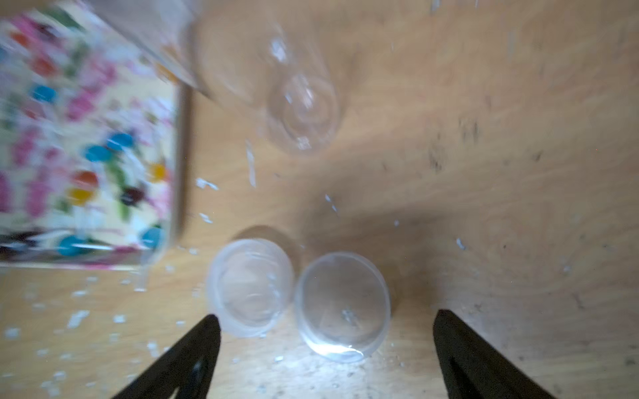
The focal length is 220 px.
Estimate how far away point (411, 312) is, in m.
0.12
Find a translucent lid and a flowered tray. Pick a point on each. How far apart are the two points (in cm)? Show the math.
Translucent lid: pixel (342, 301), depth ≈ 13.3 cm
Flowered tray: pixel (90, 137), depth ≈ 19.0 cm
Offset in the image plane ≈ 23.6 cm
Depth offset = 19.0 - 13.3 = 5.7 cm
Straight-line distance = √(offset in the image plane² + depth offset²) = √(23.6² + 5.7²) = 24.3 cm
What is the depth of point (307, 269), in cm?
14.0
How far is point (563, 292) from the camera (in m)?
0.11
